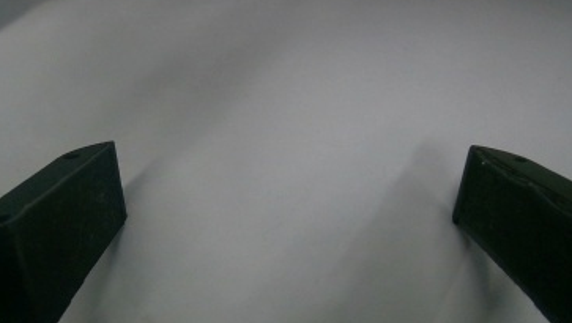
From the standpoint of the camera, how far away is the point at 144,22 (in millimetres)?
124

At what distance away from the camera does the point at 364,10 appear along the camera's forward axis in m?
0.14

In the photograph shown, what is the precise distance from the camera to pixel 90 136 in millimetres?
104

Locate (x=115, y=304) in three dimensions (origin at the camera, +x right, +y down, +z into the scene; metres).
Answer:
(-0.044, 0.037, 0.085)

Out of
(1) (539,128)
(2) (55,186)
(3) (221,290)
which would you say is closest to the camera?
(2) (55,186)

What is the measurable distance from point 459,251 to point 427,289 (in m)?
0.01

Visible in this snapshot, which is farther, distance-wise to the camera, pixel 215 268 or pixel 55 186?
pixel 215 268

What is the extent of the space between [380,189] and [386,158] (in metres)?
0.01

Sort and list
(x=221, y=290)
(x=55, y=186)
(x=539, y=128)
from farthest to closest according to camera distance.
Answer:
(x=539, y=128) → (x=221, y=290) → (x=55, y=186)

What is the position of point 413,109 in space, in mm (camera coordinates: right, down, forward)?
(43, -17, 118)

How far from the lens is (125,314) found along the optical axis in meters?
0.08

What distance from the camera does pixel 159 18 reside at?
126mm

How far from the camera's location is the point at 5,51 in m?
0.12

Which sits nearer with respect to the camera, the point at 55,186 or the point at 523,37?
the point at 55,186

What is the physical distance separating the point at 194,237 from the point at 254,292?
0.87 inches

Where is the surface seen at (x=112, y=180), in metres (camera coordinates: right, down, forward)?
(-0.041, 0.004, 0.078)

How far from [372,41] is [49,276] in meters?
0.12

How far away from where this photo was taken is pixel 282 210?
0.10 m

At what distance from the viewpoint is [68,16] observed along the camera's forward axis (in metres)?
0.12

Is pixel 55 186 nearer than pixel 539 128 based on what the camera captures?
Yes

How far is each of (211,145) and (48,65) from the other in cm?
6.6

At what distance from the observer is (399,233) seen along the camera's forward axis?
0.324ft

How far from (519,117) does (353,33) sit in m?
0.06
